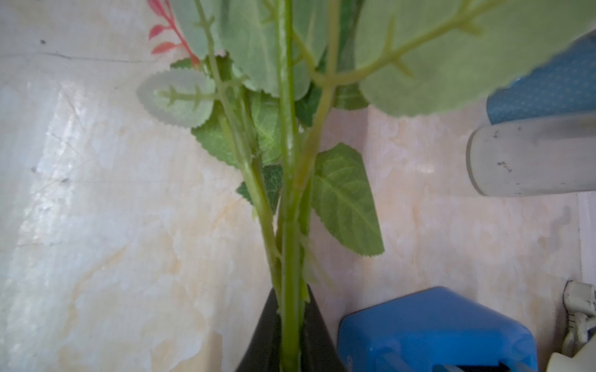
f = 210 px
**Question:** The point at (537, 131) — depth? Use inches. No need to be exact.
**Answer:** 6

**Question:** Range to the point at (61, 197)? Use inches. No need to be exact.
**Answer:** 3

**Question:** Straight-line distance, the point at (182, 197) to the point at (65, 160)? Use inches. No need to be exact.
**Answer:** 2

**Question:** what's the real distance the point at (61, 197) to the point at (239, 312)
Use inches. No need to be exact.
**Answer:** 4

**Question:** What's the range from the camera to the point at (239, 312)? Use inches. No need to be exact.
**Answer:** 4

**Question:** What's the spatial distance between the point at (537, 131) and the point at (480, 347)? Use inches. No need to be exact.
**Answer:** 6

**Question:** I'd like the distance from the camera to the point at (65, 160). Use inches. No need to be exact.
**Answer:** 3

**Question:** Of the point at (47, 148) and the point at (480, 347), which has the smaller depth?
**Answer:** point at (47, 148)

